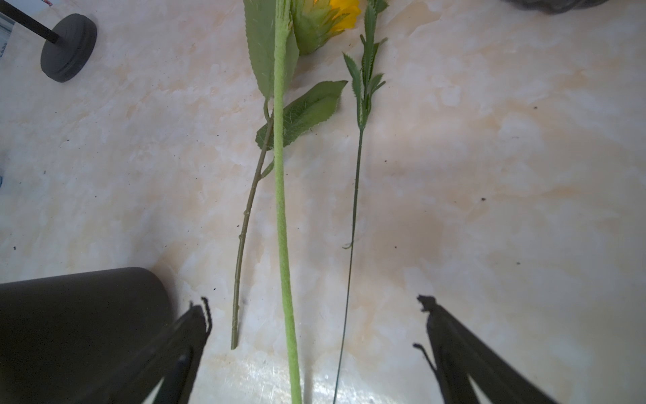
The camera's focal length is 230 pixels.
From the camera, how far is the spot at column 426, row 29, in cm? 19.1
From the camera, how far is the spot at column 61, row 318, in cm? 14.0
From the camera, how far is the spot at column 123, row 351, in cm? 16.4
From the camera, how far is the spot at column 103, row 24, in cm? 36.4
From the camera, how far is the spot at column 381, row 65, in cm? 19.7
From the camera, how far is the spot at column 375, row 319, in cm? 15.9
